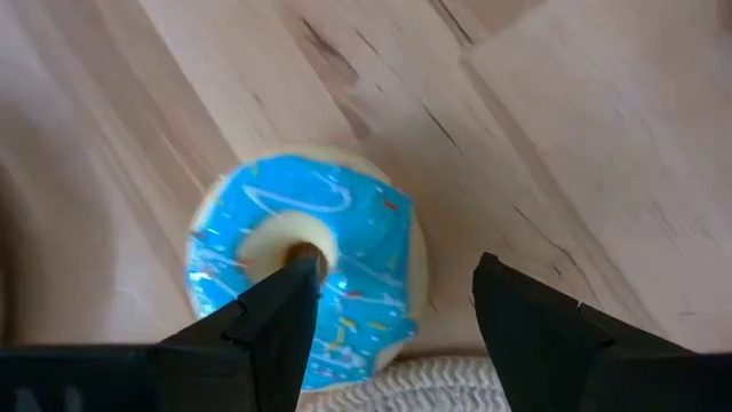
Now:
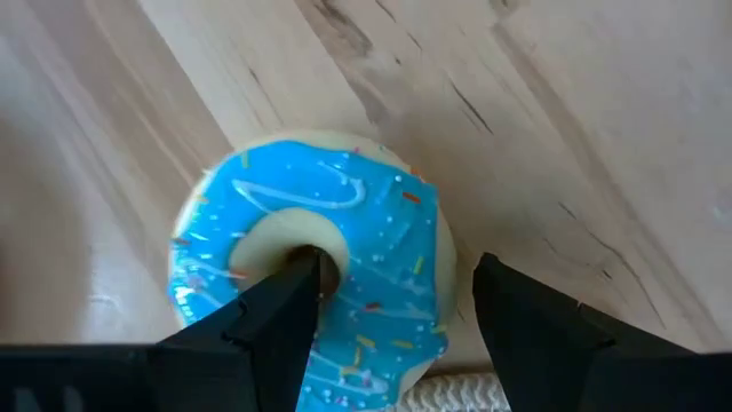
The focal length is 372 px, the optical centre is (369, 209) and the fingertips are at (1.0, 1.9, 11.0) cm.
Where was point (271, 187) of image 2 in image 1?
[275, 192]
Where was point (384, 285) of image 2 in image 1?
[365, 277]
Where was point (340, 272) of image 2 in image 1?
[328, 265]
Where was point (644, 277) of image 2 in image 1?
[589, 274]
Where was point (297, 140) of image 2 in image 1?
[297, 154]
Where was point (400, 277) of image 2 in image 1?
[378, 271]
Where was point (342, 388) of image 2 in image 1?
[327, 362]
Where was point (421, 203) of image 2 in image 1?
[398, 210]
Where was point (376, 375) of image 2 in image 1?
[355, 352]
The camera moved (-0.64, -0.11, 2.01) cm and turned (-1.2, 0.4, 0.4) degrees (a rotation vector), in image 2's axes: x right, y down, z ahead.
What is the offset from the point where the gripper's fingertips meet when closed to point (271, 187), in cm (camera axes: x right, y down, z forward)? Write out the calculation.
In image 1: (275, 192)
Lens distortion: small
Corrected for the turn = (275, 192) rotated by (1.2, -0.4, -0.4) degrees = (272, 185)
Disparity in y = 185 - 187 = -2 px, too small to triangulate
Estimated depth: about 9.0 cm
Right of the camera = (x - centre x) * depth / focal length = (271 - 369) * 9.0 / 372 = -2.4 cm
Down from the camera = (y - centre y) * depth / focal length = (187 - 209) * 9.0 / 372 = -0.5 cm
Offset = (right, down, depth) - fingertips = (-2.4, -0.5, 9.0) - (1.0, 1.9, 11.0) = (-3.4, -2.4, -2.0) cm
Between the fingers? no
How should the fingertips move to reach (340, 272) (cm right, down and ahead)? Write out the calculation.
In image 1: (328, 265)
Lens distortion: small
Corrected for the turn = (328, 265) rotated by (1.2, -0.4, -0.4) degrees = (326, 257)
Disparity in y = 257 - 272 = -15 px
Pixels from centre = 257 - 209 = 48 px
Depth = (focal length * move down - pixels from centre * move ahead) / disparity = (372 * (-0.11) - 48 * 2.01) / (-15) = (-40.92 - 96.48) / (-15) = -137.4 / (-15) = 9.2 cm
Right of the camera = (x - centre x) * depth / focal length = (340 - 369) * 9.2 / 372 = -0.7 cm
Down from the camera = (y - centre y) * depth / focal length = (272 - 209) * 9.2 / 372 = 1.6 cm
Offset = (right, down, depth) - fingertips = (-0.7, 1.6, 9.2) - (1.0, 1.9, 11.0) = (-1.7, -0.3, -1.8) cm
Between the fingers? yes
